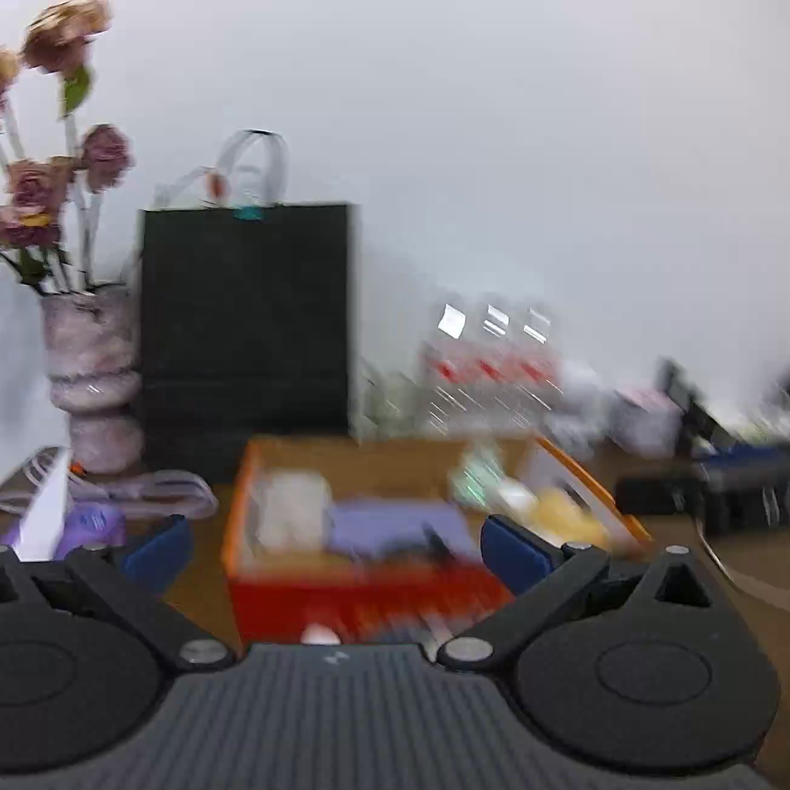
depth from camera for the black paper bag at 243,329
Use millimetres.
About 495 millimetres from the camera.
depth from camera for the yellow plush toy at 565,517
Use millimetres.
About 362 millimetres from the camera.
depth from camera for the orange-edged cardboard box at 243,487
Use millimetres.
About 385 millimetres from the camera.
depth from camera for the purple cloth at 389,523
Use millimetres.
About 440 millimetres from the camera.
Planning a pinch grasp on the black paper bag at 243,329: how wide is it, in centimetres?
24.3 centimetres or so.
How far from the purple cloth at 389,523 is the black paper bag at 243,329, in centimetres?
Roughly 26.2 centimetres in a straight line.
